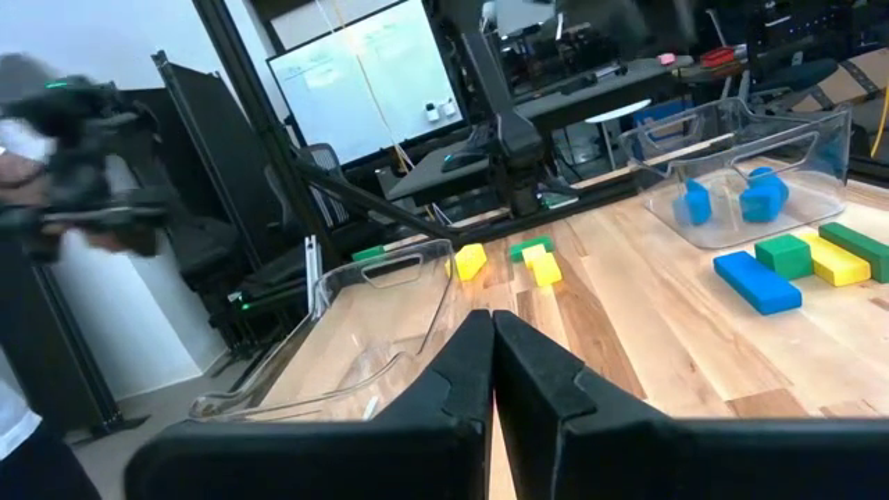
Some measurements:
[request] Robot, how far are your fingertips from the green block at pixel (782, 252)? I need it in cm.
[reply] About 38.7 centimeters straight-line.
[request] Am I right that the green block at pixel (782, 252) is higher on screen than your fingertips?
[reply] Yes.
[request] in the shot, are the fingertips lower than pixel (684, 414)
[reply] No.
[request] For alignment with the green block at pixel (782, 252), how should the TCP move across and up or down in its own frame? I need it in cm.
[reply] It's 27.0 centimeters right and 8.0 centimeters down in the gripper's frame.
